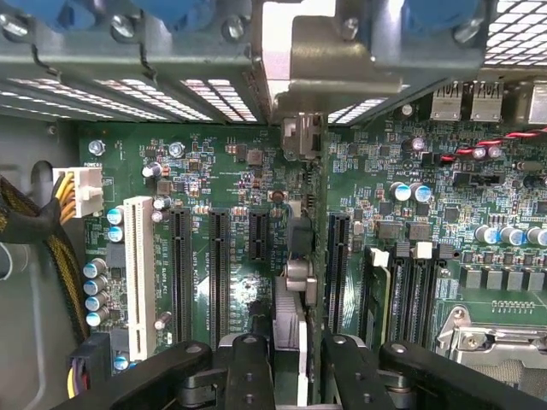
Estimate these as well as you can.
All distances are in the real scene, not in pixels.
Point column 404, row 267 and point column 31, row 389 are 19.0 centimeters apart.
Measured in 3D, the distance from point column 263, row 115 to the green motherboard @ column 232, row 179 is 4.8 centimeters.
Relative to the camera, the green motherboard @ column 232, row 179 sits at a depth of 17.3 centimeters.
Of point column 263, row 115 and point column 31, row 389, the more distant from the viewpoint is point column 31, row 389.
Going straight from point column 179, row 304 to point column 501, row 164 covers 18.1 centimeters.
